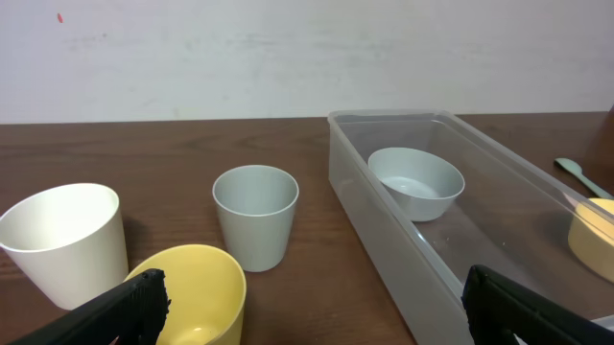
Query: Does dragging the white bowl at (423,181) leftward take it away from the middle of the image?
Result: no
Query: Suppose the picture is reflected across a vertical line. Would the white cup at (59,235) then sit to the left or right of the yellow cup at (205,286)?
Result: right
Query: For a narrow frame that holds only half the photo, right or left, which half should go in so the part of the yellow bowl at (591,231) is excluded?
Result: left
